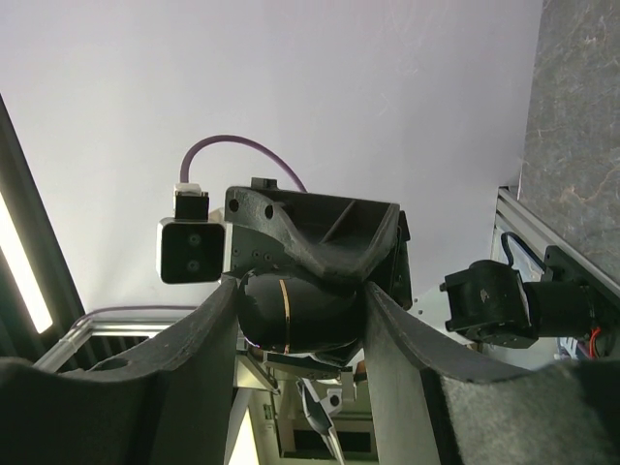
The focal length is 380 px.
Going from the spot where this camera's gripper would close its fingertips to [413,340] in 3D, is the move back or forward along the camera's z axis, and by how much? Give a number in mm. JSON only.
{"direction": "back", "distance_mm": 64}

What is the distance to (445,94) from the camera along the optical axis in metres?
0.63

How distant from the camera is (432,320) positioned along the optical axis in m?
0.44

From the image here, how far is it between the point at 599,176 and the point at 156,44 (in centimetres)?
67.8

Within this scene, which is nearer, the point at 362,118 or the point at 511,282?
the point at 511,282

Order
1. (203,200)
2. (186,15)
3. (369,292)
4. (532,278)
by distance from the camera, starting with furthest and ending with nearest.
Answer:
(186,15), (532,278), (203,200), (369,292)

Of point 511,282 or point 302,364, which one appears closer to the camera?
point 511,282

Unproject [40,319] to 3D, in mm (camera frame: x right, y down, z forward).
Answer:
(-1444, 463, 2017)

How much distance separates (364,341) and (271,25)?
24.63 inches

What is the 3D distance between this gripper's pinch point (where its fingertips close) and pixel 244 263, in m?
0.10

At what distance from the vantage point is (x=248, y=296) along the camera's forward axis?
12.8 cm

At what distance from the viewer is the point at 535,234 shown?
21.57 inches

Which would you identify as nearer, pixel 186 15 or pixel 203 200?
pixel 203 200

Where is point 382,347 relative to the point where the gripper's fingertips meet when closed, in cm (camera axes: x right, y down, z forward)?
(2.2, 1.0, -4.8)

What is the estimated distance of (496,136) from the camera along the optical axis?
650 mm

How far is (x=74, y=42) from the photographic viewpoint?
65.8cm

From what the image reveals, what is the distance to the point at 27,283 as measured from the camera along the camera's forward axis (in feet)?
6.28

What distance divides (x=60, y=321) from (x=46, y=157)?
184.5 cm

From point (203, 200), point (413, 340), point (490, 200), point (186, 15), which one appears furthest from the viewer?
point (490, 200)

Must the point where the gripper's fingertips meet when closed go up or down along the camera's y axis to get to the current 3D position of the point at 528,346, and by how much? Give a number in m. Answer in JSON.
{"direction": "down", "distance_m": 0.103}

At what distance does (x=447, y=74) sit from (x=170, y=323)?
753mm

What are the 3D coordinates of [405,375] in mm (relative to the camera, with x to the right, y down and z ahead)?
(20, 30, 78)

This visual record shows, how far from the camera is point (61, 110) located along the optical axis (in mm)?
710

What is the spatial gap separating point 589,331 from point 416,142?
1.297ft

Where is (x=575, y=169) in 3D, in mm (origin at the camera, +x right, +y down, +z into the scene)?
(316, -76, 442)

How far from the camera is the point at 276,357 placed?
19.80 inches

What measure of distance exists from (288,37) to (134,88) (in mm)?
294
